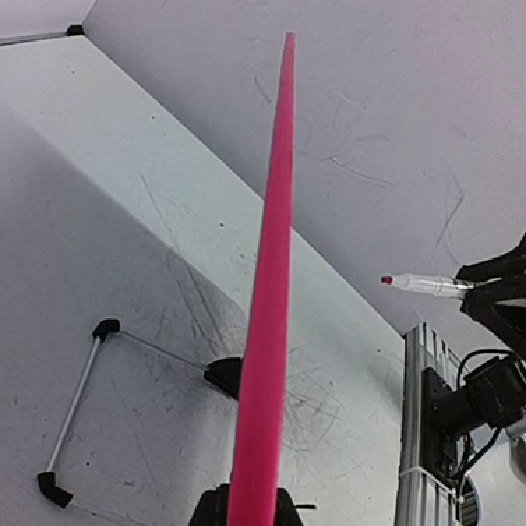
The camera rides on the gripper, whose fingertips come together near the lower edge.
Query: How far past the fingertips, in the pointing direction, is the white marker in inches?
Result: ~5.6 in.
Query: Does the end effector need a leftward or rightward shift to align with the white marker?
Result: Right.
